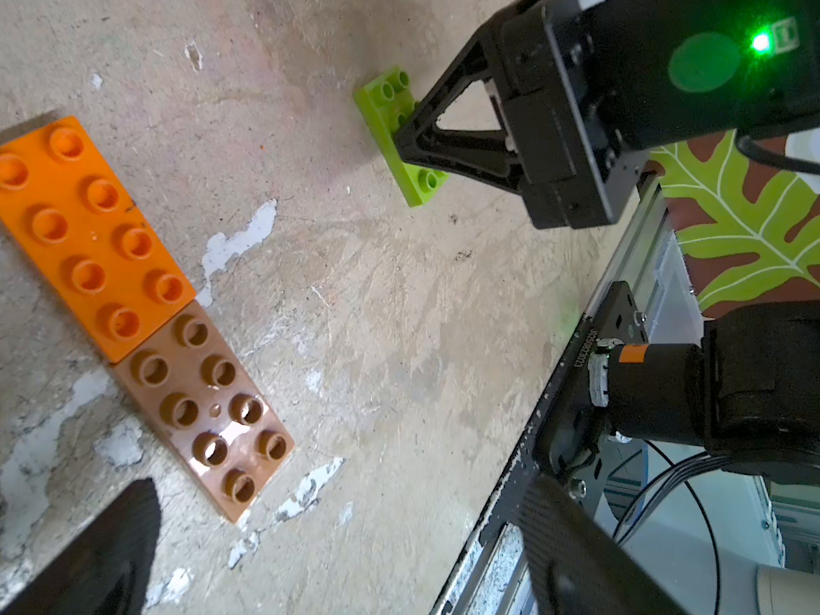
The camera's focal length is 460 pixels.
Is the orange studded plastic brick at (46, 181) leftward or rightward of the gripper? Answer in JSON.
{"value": "left"}

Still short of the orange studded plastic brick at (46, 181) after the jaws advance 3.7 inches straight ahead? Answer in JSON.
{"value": false}

